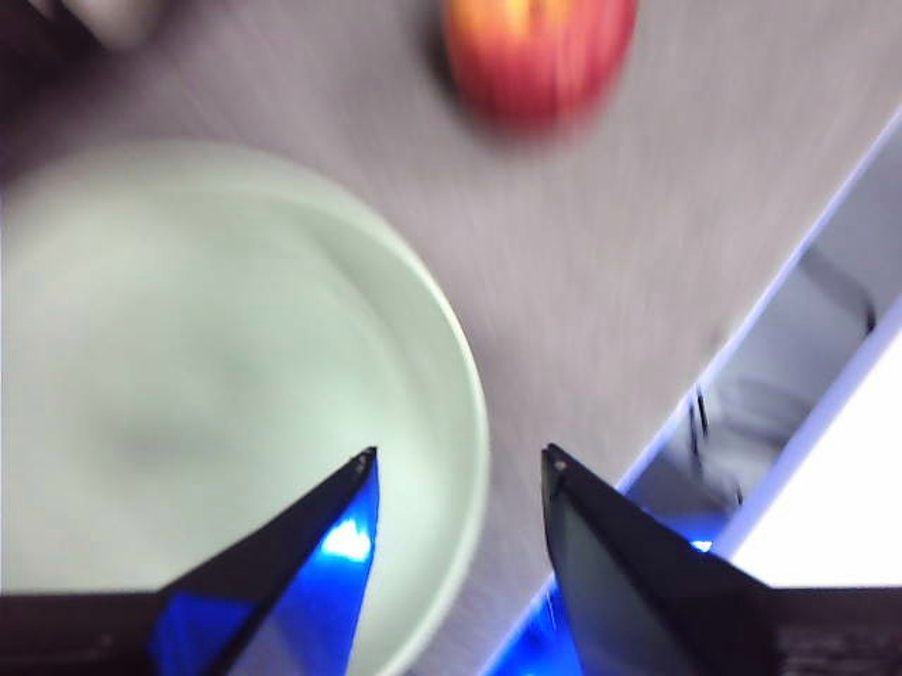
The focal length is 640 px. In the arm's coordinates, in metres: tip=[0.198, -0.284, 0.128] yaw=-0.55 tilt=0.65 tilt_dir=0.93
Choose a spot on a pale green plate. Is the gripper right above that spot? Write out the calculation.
Pale green plate: at (220, 327)
Spot straight below the gripper: (443, 494)
Error right in the picture ≈ -0.085 m
Error up in the picture ≈ 0.064 m
Picture right, in the arm's axes = (cos(yaw), sin(yaw)) = (cos(-0.55), sin(-0.55)) = (0.853, -0.523)
Picture up, in the arm's axes = (-sin(yaw), cos(yaw)) = (0.523, 0.853)
Move = error right × picture right + error up × picture up = -0.085 × (0.853, -0.523) + 0.064 × (0.523, 0.853) = (-0.039, 0.099) m
Target = tip + move = (0.198, -0.284) + (-0.039, 0.099) = (0.159, -0.185) m
Distance to move = √((-0.039)² + 0.099²) = 0.106 m
Lined up (within 0.02 m)? 0.106 ≥ 0.02, so no
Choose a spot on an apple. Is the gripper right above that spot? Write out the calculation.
Apple: at (533, 62)
Spot straight below the gripper: (443, 494)
Error right in the picture ≈ 0.031 m
Error up in the picture ≈ 0.147 m
Picture right, in the arm's axes = (cos(yaw), sin(yaw)) = (cos(-0.55), sin(-0.55)) = (0.853, -0.523)
Picture up, in the arm's axes = (-sin(yaw), cos(yaw)) = (0.523, 0.853)
Move = error right × picture right + error up × picture up = 0.031 × (0.853, -0.523) + 0.147 × (0.523, 0.853) = (0.103, 0.109) m
Target = tip + move = (0.198, -0.284) + (0.103, 0.109) = (0.301, -0.175) m
Distance to move = √(0.103² + 0.109²) = 0.150 m
Lined up (within 0.02 m)? 0.150 ≥ 0.02, so no
